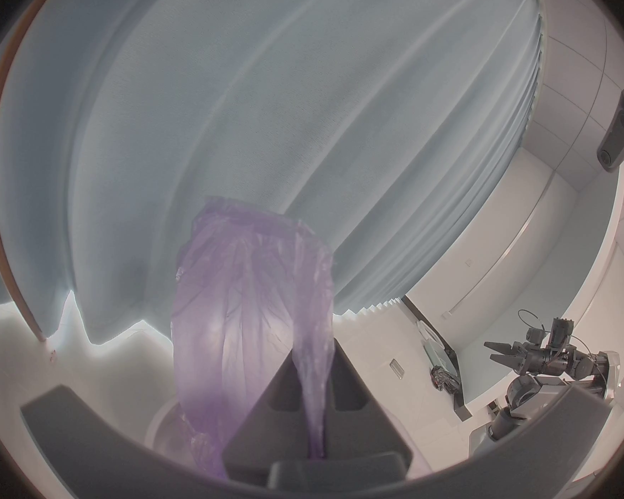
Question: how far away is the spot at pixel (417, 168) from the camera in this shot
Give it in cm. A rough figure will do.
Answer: approx. 42 centimeters

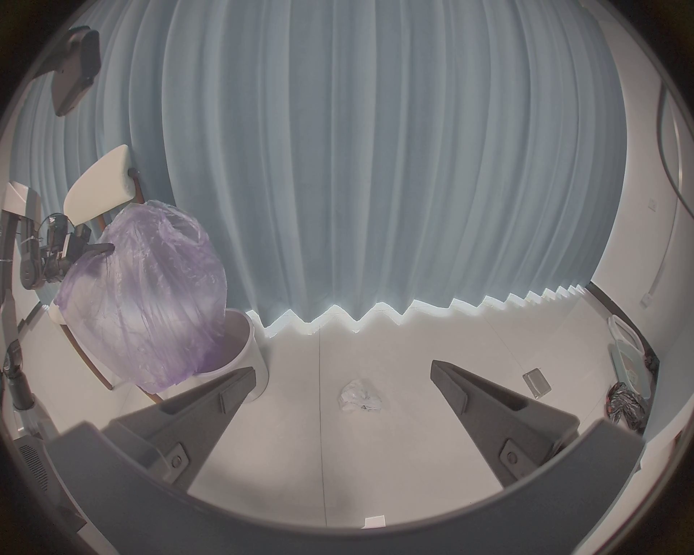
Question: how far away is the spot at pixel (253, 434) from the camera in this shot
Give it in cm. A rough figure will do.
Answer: approx. 40 centimeters

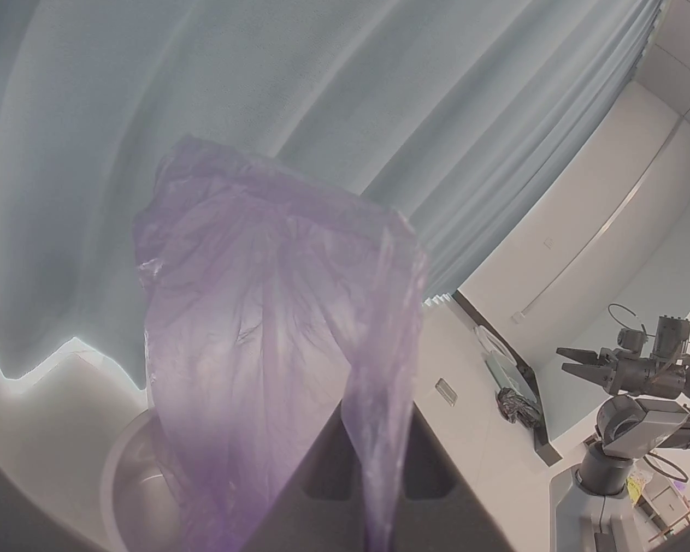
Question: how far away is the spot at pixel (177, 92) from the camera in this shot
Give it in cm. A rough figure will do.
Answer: approx. 20 centimeters

